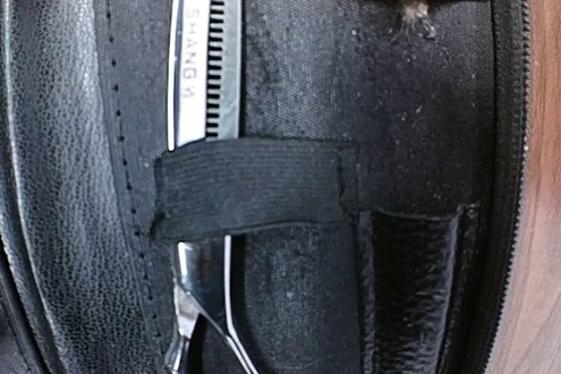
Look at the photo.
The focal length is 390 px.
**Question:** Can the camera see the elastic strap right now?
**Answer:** yes

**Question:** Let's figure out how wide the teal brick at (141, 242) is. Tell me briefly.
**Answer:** I can't find the teal brick in this picture.

